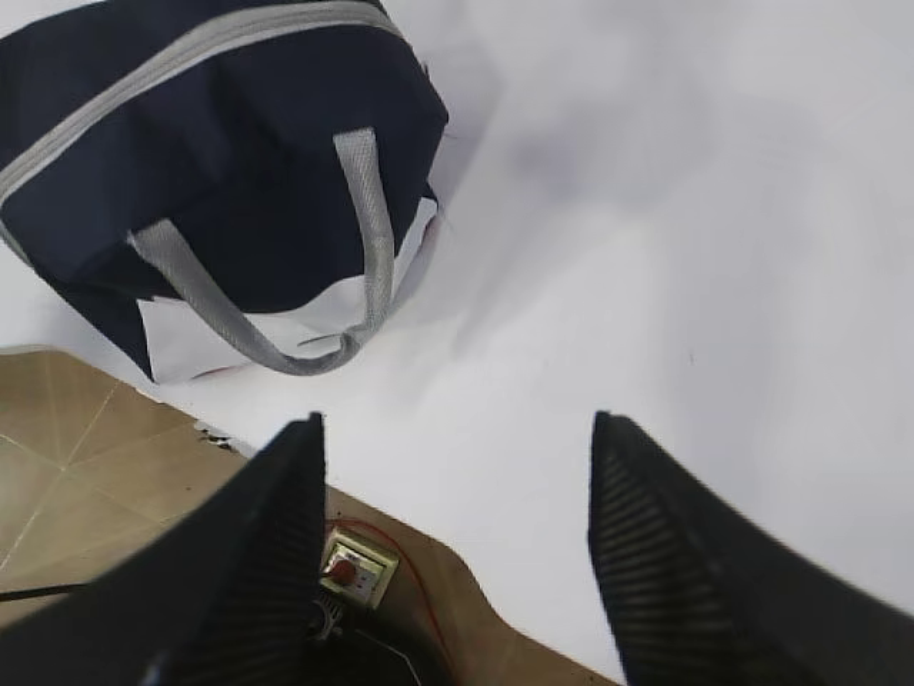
TCP to the lunch bag at column 216, row 159 along tool axis ... 21.9 centimetres
the lunch bag at column 216, row 159 horizontal side vs hand ... Left
hand-cam up/down offset from the gripper's centerline to the lunch bag at column 216, row 159 ... 0.7 centimetres up
